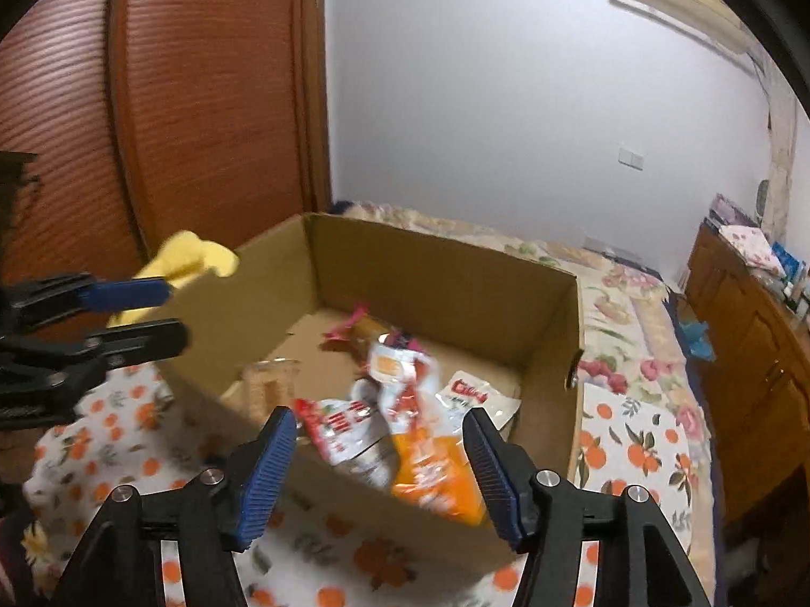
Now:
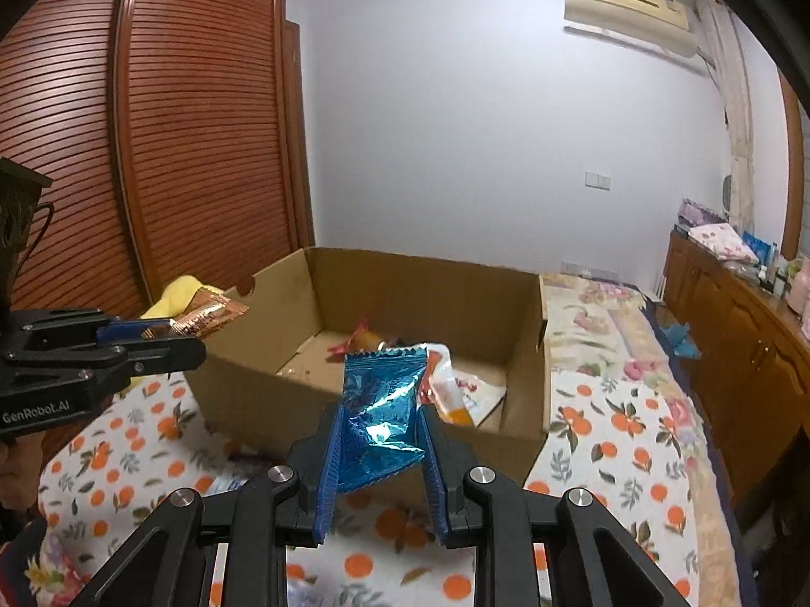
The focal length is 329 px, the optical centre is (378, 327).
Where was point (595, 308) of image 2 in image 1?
[617, 293]
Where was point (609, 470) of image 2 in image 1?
hidden
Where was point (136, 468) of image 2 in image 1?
[113, 461]
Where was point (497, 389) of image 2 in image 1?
[511, 401]
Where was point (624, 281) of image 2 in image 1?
[646, 266]
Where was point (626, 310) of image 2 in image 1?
[648, 301]
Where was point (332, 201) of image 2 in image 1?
[351, 151]
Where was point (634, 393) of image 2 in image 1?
[655, 420]
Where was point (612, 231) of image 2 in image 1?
[641, 212]
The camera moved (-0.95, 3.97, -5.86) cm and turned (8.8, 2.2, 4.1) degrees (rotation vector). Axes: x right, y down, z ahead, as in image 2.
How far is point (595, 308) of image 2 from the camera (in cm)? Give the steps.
Match in image 1: (617, 293)
Lens distortion: too large to triangulate
Estimated depth ≈ 106.4 cm
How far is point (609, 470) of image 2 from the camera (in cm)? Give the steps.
Match in image 1: hidden, so can't triangulate
Estimated depth ≈ 23.8 cm
